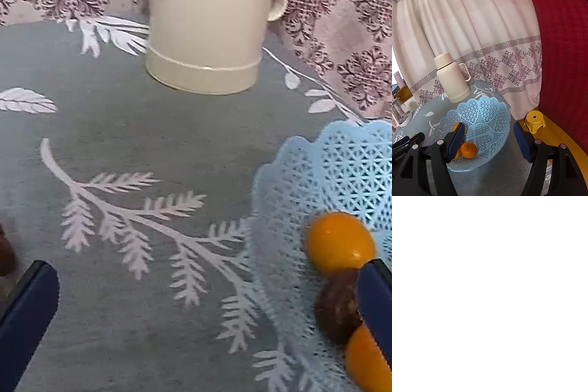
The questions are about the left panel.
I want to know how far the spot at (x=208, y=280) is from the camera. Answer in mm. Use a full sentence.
The distance from the camera to the spot at (x=208, y=280) is 220 millimetres.

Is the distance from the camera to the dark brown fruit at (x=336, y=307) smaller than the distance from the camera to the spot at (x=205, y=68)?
yes

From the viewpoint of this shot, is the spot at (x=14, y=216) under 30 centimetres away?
yes

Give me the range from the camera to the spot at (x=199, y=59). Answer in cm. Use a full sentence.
The z-distance from the camera to the spot at (x=199, y=59) is 35.5 centimetres.

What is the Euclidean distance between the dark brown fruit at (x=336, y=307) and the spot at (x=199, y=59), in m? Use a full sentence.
The distance of the dark brown fruit at (x=336, y=307) from the spot at (x=199, y=59) is about 0.264 metres.

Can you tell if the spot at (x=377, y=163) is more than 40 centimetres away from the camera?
no

